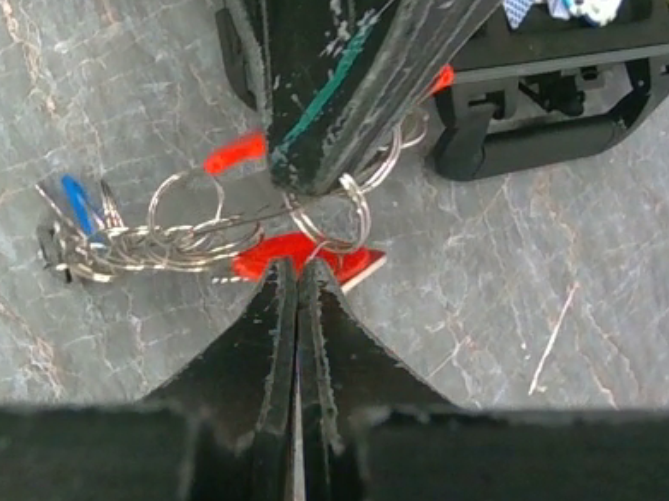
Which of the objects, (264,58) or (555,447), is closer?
(555,447)

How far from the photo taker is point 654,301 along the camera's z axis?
1.516 feet

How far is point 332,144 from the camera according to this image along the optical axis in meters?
0.13

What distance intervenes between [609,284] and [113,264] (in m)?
0.29

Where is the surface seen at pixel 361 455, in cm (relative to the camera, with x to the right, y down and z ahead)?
(0.1, 1.0, 3.9)

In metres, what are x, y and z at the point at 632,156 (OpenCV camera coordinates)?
(0.178, -0.057, 0.445)

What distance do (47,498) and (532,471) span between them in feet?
0.07

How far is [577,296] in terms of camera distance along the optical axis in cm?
43.5

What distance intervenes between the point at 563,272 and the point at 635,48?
13.2 cm

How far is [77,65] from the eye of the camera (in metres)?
0.31

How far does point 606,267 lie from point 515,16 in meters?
0.18

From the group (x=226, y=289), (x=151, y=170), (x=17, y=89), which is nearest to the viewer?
(x=17, y=89)

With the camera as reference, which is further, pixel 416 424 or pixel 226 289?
pixel 226 289

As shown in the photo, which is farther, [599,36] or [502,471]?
[599,36]

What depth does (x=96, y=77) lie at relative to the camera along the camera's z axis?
12.20 inches

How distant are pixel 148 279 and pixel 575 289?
246 millimetres

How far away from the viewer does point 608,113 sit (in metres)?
0.41

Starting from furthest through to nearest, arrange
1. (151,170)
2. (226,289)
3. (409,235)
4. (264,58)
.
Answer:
(409,235), (226,289), (151,170), (264,58)

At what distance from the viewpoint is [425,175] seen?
0.38 metres

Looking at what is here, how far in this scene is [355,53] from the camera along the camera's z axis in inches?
4.74

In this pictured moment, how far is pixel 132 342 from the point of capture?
328 millimetres

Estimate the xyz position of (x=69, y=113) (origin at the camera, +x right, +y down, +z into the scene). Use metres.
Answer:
(-0.113, -0.058, 0.307)
